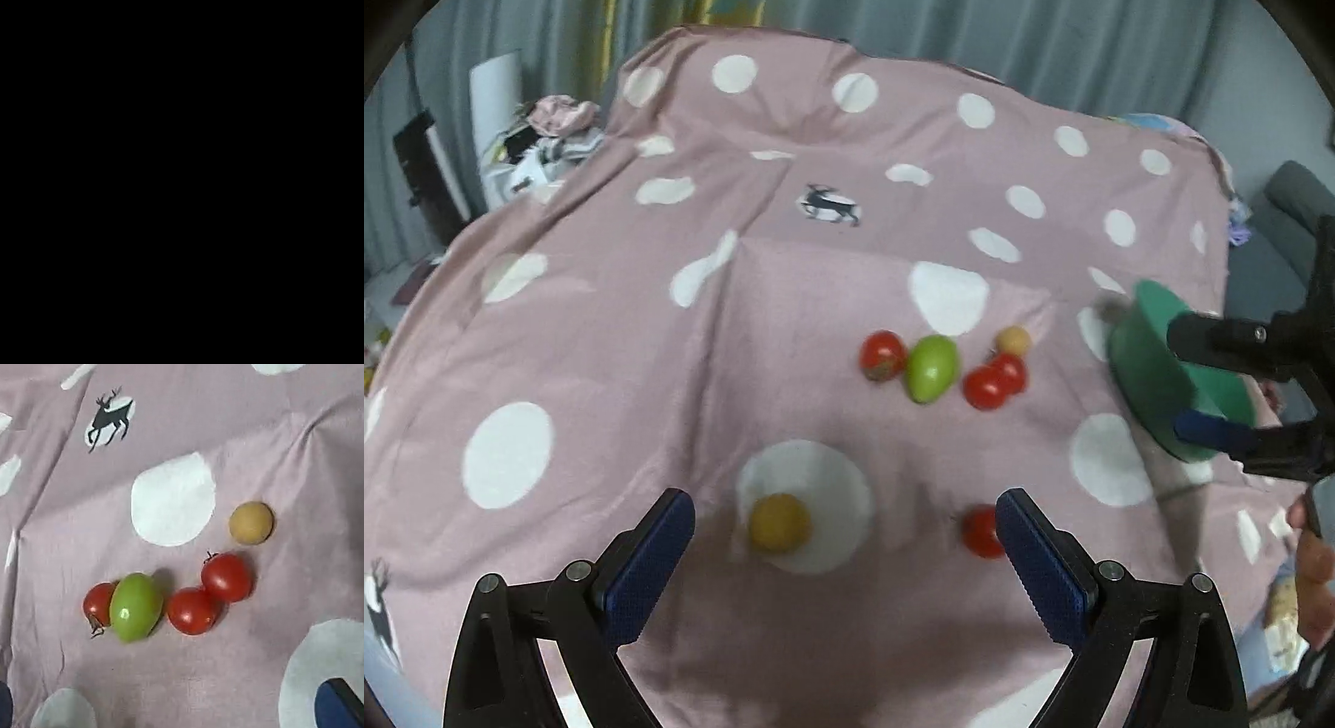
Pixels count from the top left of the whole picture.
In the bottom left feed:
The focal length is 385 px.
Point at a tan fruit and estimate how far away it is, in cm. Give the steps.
Position in the image: (250, 523)
Opposite edges: (227, 523), (275, 523)
Apparent span = 275 - 227 = 48 px
True span ≈ 3.0 cm
Distance from the camera = focal length · true span / apparent span = 385 · 3.0 / 48 = 24.1 cm
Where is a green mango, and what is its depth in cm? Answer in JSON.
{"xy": [136, 606], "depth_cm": 24.0}
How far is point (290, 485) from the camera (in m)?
0.226
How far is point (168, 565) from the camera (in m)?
0.271
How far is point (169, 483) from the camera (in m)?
0.267
